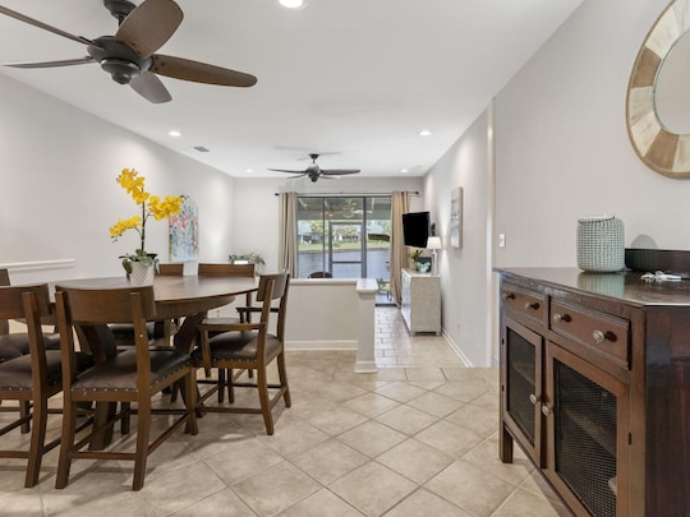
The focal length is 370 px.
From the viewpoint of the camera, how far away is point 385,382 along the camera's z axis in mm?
2898

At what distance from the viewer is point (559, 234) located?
2.21 m

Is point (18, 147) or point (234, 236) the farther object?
point (234, 236)

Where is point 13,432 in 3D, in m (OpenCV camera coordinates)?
(-1.88, 0.99, 2.24)

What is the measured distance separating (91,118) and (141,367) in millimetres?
3468

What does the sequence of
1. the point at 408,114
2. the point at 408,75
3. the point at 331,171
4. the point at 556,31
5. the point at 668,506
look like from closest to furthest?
the point at 668,506 < the point at 556,31 < the point at 408,75 < the point at 408,114 < the point at 331,171

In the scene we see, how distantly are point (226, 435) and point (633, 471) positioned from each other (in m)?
1.93

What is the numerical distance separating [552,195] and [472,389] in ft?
4.77

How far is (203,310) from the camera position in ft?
6.76

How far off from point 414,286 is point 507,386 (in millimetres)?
4191

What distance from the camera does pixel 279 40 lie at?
7.96ft

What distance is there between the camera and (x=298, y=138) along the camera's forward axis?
4.80 meters

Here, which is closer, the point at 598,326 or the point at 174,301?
the point at 598,326

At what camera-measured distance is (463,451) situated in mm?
1904

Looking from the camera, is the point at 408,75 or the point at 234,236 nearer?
the point at 408,75

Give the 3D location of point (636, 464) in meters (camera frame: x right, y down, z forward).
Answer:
(0.68, 0.48, 0.85)

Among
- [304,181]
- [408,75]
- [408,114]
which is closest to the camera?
[408,75]

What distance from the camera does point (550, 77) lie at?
230 centimetres

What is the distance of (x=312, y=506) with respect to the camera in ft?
5.11

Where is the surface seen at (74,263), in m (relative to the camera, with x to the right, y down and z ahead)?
(-2.65, 0.05, 3.81)

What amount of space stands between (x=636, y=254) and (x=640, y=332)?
92 centimetres

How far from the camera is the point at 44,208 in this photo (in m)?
3.47

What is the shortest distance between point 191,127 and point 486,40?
341 cm
